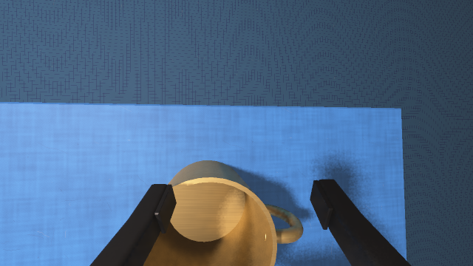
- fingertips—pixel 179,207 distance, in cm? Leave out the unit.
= 12.8
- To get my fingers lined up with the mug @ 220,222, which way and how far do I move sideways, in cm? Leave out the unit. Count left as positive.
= 2.1
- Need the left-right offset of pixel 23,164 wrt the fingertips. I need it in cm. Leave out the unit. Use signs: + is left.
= 21.3
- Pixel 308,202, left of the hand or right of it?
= right
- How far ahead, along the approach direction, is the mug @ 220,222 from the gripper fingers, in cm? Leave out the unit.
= 6.1
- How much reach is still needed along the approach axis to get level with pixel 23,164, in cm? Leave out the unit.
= 7.1
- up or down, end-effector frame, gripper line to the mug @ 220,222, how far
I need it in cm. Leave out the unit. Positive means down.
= 10.8
